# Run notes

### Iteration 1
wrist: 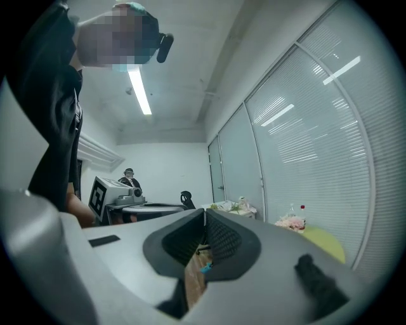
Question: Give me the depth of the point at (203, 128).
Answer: Approximately 3.44 meters.

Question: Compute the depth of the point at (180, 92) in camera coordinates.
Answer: Depth: 2.14 meters.

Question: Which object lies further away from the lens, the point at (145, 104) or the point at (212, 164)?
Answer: The point at (212, 164), it's more distant.

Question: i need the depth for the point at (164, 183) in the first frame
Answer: 2.82 meters, roughly.


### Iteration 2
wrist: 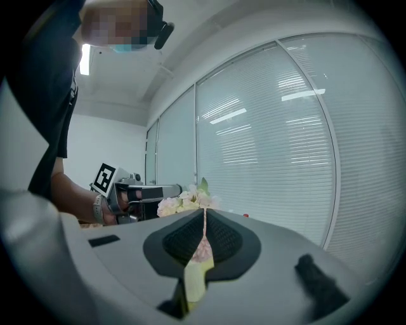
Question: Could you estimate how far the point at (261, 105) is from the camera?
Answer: Roughly 0.59 meters.

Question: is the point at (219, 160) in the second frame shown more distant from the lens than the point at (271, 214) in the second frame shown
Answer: yes

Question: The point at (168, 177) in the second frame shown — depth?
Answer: It's about 1.40 meters away.

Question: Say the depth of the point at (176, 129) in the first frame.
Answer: Approximately 3.21 meters.

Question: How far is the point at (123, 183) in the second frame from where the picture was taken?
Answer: Roughly 0.15 meters.

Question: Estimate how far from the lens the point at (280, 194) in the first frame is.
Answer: Approximately 0.87 meters.

